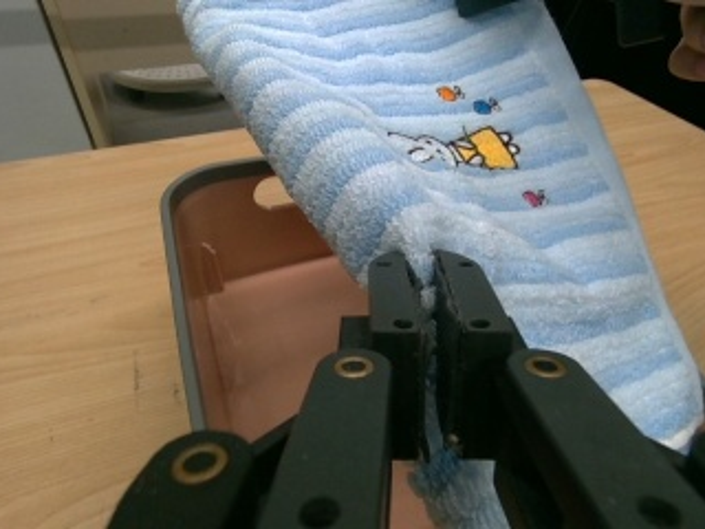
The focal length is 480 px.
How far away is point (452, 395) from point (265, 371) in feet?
0.724

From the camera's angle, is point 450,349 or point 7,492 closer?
point 450,349

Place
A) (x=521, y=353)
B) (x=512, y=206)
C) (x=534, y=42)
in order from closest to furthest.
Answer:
(x=521, y=353), (x=512, y=206), (x=534, y=42)

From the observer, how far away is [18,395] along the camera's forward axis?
0.274 metres

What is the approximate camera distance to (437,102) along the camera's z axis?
0.196 metres

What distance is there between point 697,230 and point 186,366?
0.440m

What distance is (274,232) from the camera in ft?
1.091

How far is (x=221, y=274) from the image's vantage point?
1.073 feet

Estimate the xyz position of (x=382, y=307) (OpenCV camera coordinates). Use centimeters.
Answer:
(0.5, 0.8, 8.5)

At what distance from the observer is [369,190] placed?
0.122 meters

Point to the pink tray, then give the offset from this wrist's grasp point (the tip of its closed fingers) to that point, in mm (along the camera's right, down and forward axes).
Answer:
[234, 289], offset (-95, 10, 222)

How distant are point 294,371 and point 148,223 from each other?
0.625 ft

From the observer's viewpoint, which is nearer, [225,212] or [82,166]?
[225,212]

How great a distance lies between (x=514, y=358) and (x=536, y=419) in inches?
0.54

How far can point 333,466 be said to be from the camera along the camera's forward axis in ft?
0.172

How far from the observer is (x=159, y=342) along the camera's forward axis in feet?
0.997

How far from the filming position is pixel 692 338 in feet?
1.047

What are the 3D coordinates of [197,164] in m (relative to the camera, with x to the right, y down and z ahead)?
(-0.147, -0.095, 0.460)
